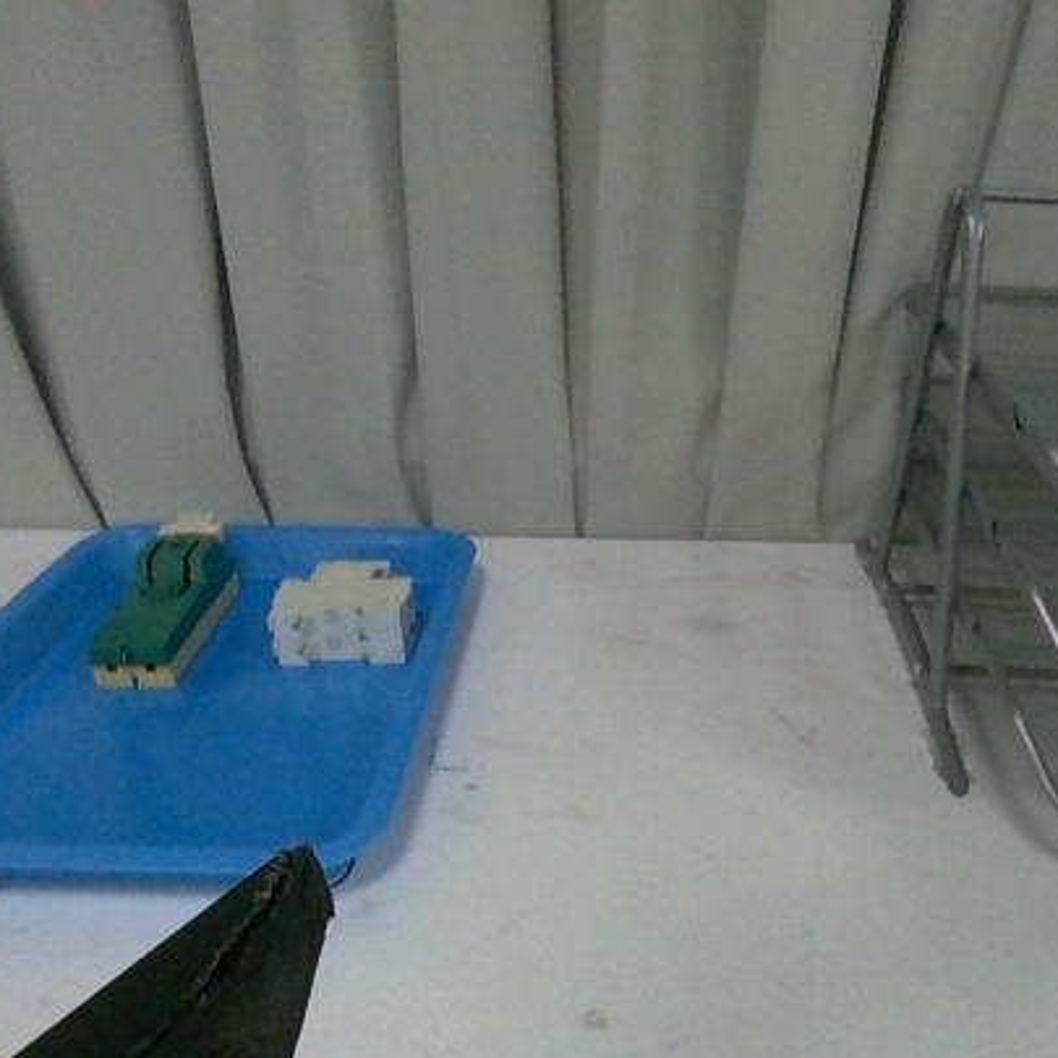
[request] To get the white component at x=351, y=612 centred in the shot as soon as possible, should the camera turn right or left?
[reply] Left
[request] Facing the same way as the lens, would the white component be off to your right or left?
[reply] Left
